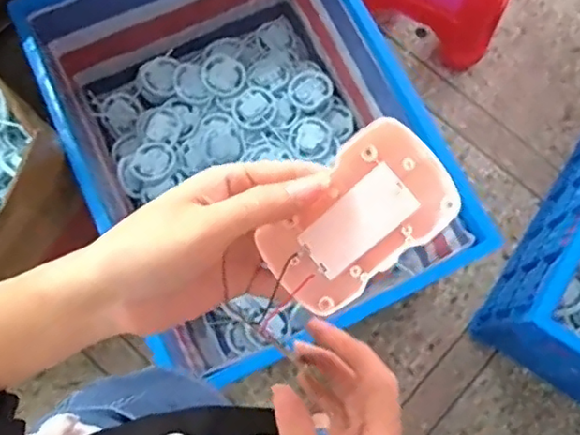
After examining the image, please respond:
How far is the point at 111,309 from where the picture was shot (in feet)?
0.910

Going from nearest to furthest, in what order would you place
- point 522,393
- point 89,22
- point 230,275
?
point 230,275 → point 89,22 → point 522,393

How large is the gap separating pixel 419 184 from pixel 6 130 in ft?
3.491

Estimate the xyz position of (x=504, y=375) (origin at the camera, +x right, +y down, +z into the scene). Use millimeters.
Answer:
(506, 373, 1402)

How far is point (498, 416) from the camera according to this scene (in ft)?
4.525

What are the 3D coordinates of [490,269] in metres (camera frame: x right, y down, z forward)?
(0.491, 0.127, 1.455)

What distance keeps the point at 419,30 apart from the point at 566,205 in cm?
61.3

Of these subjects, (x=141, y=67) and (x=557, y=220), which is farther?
(x=141, y=67)

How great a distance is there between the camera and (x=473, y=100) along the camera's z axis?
5.098ft

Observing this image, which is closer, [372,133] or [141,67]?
[372,133]

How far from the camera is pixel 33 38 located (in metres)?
1.129

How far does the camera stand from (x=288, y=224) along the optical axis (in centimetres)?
28.0

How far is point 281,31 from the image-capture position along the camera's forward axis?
1528 millimetres

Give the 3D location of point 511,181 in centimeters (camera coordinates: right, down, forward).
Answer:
(55.6, -9.1, 149.5)

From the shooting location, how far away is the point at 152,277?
26.3cm

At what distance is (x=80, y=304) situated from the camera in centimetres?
27.6

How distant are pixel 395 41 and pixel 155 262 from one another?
1.464 metres

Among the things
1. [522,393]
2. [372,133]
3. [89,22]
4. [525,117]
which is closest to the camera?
[372,133]

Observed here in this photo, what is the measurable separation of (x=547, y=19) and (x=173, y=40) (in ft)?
3.175

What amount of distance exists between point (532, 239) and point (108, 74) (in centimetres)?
107.7

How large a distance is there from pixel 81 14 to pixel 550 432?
4.533 feet

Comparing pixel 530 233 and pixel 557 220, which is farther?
pixel 530 233

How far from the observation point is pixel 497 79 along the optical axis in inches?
61.33
